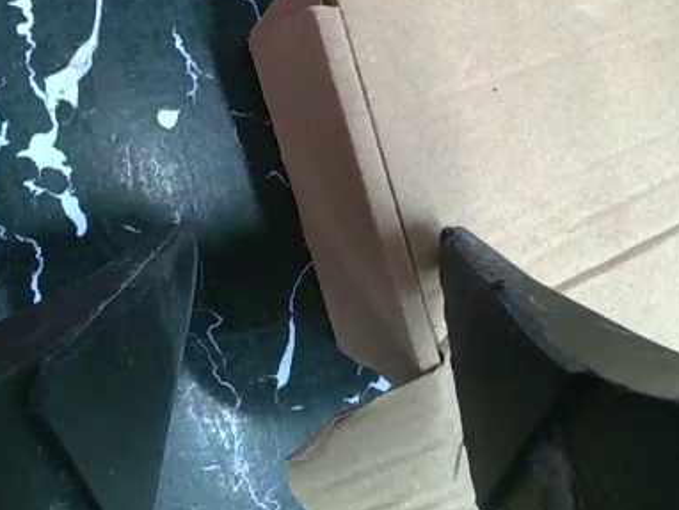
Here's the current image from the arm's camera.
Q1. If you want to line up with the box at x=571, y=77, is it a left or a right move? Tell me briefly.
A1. To line up with the box at x=571, y=77, the gripper must shift right.

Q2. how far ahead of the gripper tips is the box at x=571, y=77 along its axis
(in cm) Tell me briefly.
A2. The approach-axis offset between the TCP and the box at x=571, y=77 is 3.9 centimeters.

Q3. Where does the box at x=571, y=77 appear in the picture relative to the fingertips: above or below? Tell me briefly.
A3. In the picture, the box at x=571, y=77 is above the fingertips.

